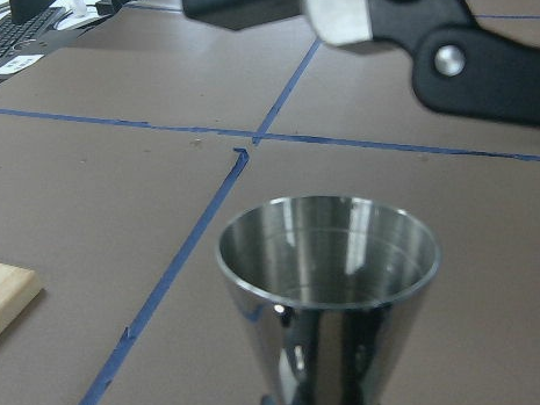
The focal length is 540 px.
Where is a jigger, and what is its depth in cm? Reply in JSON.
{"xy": [329, 273], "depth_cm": 20.5}
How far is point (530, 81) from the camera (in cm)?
9.0
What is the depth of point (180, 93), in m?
0.671
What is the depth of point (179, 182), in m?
0.502
